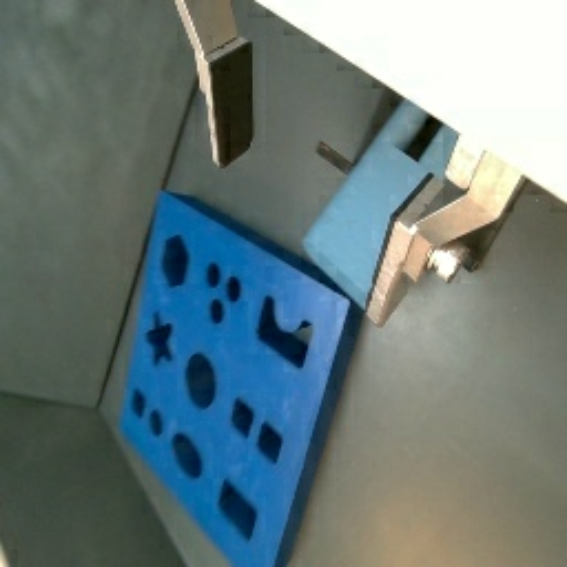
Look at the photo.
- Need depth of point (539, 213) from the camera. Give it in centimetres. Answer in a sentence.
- I'd estimate 24.3 cm.
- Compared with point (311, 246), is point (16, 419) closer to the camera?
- No
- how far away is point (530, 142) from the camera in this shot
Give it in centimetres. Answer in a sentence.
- It's 6.2 cm away.
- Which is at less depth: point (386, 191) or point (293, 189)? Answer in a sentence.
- The nearer one is point (386, 191).
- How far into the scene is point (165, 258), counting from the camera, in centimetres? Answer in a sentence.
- Point (165, 258) sits about 37.9 cm away.
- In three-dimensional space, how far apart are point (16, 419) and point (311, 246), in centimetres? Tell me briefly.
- Close to 48.7 cm.
